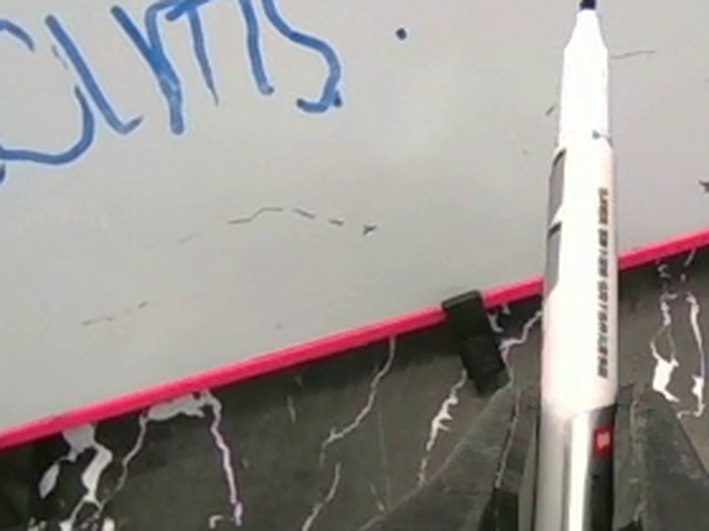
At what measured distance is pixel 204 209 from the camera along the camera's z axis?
0.346 metres

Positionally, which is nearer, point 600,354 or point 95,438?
point 600,354

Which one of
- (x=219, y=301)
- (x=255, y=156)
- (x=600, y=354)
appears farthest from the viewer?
(x=219, y=301)

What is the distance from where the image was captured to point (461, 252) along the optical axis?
0.355m

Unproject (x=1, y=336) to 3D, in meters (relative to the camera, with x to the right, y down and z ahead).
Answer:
(-0.102, 0.022, 0.366)

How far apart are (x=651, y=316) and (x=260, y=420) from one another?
0.456 ft

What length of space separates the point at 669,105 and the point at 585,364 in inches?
8.36

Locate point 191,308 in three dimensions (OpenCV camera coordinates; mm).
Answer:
(-47, 13, 363)

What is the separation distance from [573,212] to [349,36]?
0.178 m

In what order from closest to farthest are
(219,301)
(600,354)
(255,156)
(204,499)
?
(600,354) → (255,156) → (219,301) → (204,499)

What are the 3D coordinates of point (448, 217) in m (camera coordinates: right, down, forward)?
(0.030, -0.015, 0.349)

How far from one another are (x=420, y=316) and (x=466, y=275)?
0.068ft

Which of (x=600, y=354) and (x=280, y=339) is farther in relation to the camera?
(x=280, y=339)

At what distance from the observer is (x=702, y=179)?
1.123ft

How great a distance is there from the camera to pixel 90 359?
0.371m

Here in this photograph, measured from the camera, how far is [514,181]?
0.343 m

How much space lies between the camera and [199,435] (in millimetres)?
399

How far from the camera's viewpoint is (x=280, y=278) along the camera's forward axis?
35.8cm

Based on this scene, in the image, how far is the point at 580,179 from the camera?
0.156 meters

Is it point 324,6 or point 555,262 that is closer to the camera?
point 555,262

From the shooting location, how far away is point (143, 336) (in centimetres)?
36.7

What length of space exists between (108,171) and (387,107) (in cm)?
8.0

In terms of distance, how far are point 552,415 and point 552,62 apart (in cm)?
20.7
